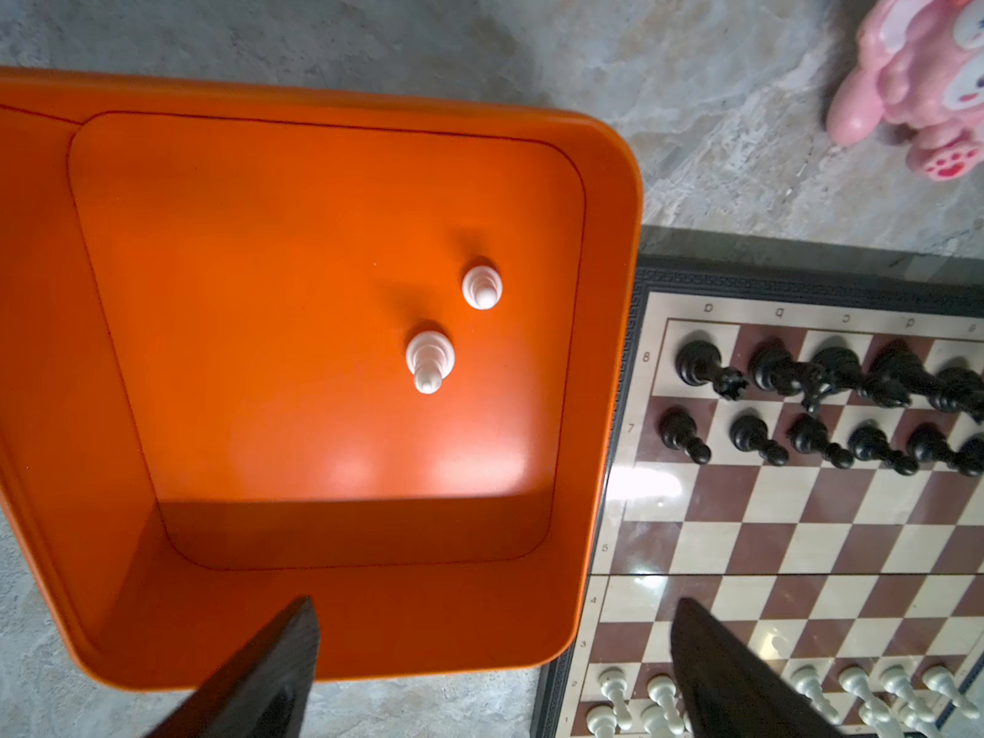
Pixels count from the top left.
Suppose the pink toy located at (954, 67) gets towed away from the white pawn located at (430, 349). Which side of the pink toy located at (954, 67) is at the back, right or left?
left
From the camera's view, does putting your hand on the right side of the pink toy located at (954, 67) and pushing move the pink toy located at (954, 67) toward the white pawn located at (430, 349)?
yes
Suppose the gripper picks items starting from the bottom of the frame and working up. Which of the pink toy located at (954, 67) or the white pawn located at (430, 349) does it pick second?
the pink toy
